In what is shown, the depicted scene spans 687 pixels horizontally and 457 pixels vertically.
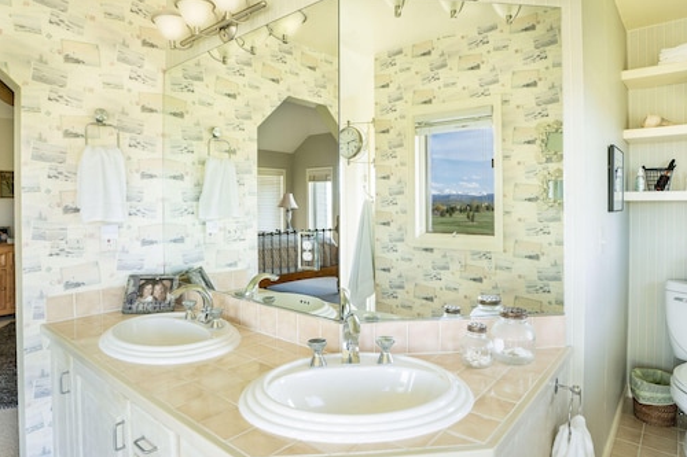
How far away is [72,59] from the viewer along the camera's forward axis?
2009mm

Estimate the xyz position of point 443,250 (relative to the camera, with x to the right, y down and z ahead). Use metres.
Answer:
(0.39, 0.08, 1.65)

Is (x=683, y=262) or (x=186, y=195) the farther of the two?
(x=683, y=262)

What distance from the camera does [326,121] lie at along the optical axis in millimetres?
1625

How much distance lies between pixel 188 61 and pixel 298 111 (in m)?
0.89

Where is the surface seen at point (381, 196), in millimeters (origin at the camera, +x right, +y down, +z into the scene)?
(145, -122, 1626)

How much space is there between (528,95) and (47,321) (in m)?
2.29

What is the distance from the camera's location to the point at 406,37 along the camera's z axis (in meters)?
1.62

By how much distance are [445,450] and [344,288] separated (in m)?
0.76

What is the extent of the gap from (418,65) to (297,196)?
2.31 feet

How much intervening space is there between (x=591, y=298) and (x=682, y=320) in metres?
1.31

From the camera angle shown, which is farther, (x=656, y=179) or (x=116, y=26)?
(x=656, y=179)

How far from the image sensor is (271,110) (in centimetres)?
185

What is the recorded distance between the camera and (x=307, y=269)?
5.70 feet

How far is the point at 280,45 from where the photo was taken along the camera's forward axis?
1.80 metres

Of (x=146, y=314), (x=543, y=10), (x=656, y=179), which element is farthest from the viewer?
(x=656, y=179)

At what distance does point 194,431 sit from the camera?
1047 mm

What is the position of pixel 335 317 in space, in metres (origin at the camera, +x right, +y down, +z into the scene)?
(-0.03, 0.34, 1.62)

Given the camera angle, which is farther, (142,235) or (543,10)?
(142,235)

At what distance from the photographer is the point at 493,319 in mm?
1617

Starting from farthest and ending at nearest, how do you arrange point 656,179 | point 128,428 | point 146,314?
1. point 656,179
2. point 146,314
3. point 128,428

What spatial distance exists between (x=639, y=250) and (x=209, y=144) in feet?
9.39

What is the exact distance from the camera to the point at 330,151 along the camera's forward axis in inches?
64.3
